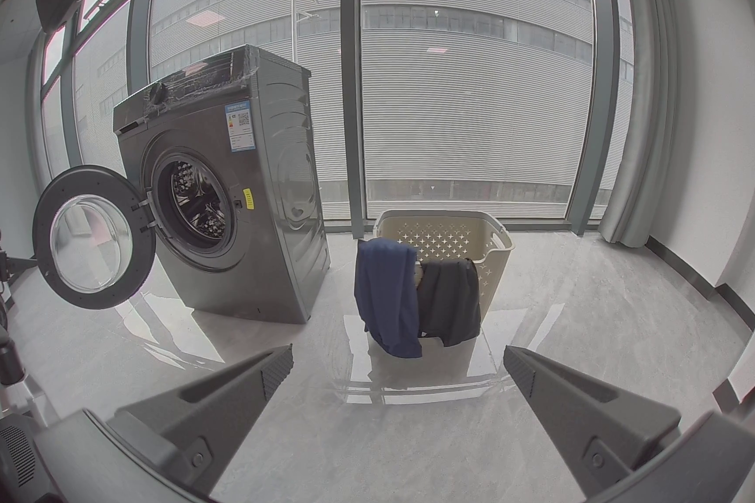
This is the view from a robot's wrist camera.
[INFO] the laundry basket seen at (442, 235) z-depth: 0.80 m
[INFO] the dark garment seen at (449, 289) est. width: 0.16 m
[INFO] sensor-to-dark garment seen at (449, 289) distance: 0.56 m
